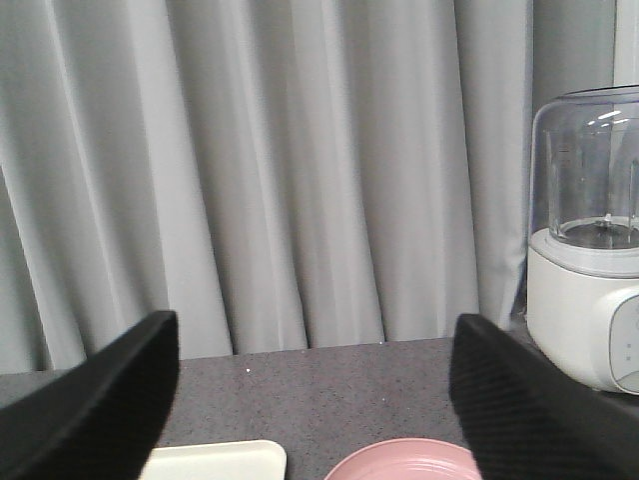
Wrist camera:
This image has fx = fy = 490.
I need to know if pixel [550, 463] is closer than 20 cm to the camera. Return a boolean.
True
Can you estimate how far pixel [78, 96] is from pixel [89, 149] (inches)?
3.0 in.
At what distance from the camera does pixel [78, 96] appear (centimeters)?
72.6 cm.
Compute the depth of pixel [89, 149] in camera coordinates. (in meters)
0.742 m.
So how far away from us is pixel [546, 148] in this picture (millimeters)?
704 mm.
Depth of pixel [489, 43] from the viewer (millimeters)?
701 mm.
